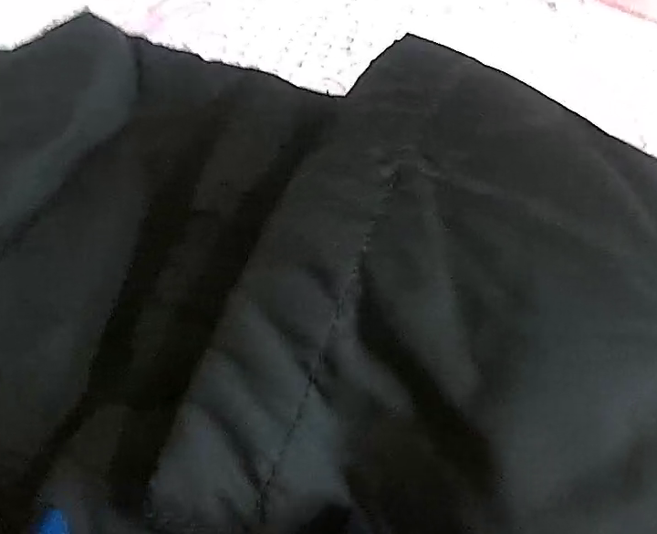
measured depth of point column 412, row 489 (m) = 0.12
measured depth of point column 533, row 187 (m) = 0.16
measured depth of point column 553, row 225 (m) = 0.15
